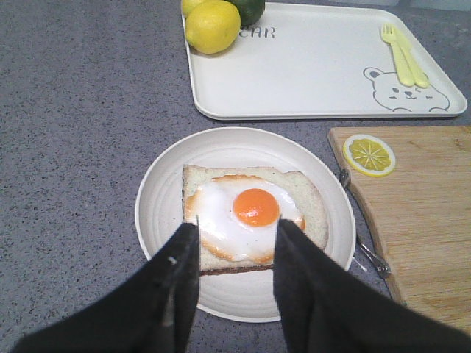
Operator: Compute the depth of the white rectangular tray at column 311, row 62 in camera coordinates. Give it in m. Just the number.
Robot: 0.532
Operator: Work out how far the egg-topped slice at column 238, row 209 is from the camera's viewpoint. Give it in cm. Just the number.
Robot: 32.3
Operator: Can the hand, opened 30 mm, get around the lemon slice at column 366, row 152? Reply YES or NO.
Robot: NO.
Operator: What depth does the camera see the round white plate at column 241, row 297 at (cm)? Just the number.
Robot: 29.9
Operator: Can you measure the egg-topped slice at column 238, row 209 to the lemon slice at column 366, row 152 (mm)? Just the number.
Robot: 172
